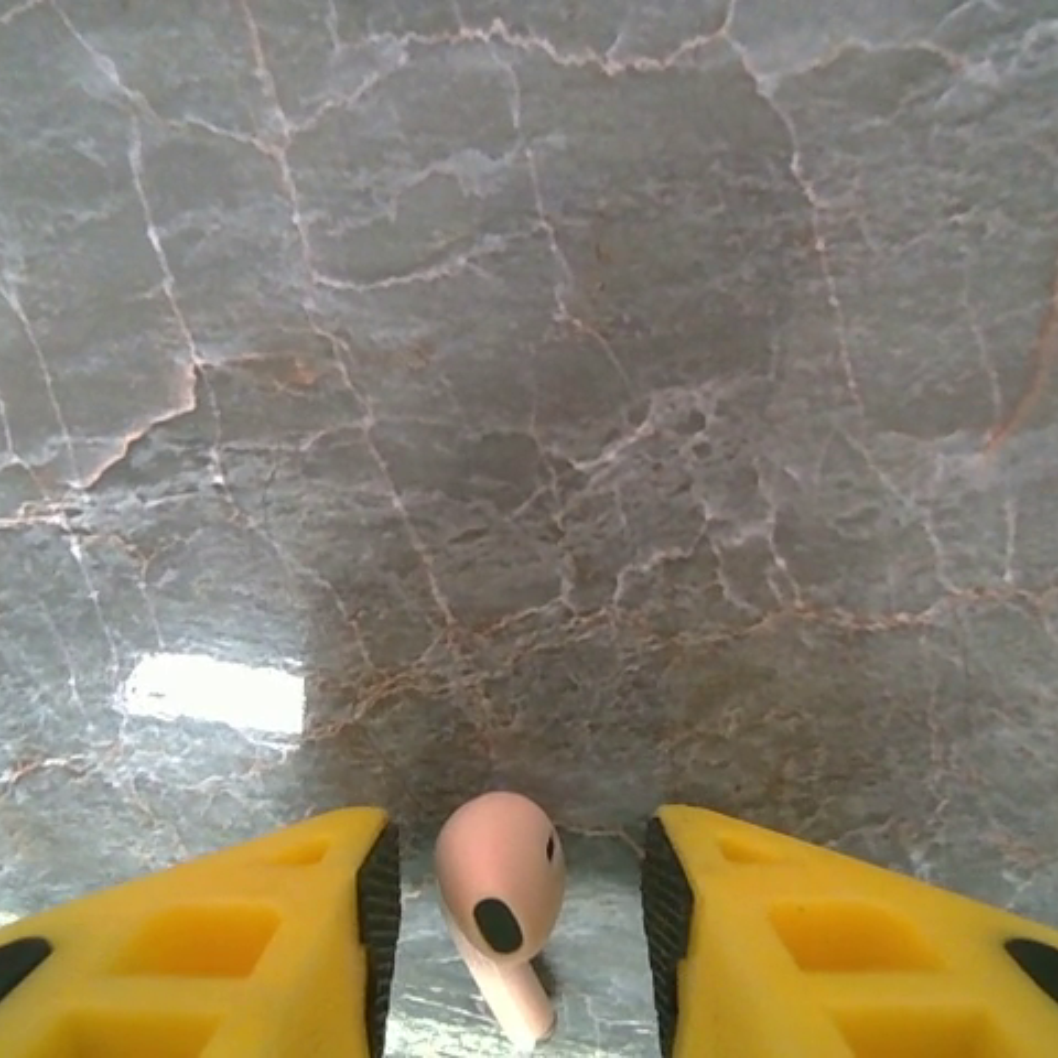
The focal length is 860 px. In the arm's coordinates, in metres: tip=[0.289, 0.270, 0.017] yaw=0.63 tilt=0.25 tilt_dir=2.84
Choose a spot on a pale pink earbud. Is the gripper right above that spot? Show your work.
Pale pink earbud: pixel (499, 858)
Where the gripper would land: (523, 845)
Offset right in the picture: about -0.001 m
Offset up in the picture: about 0.003 m
Picture right, in the arm's axes = (cos(yaw), sin(yaw)) = (cos(0.63), sin(0.63)) = (0.808, 0.589)
Picture up, in the arm's axes = (-sin(yaw), cos(yaw)) = (-0.589, 0.808)
Move = offset right * picture right + offset up * picture up = -0.001 * (0.808, 0.589) + 0.003 * (-0.589, 0.808) = (-0.003, 0.002) m
Goal = tip + move = (0.289, 0.270) + (-0.003, 0.002) = (0.286, 0.272) m
Distance to move = sqrt((-0.003)^2 + 0.002^2) = 0.004 m
Lined up (within 0.02 m)? 0.004 < 0.02, so yes
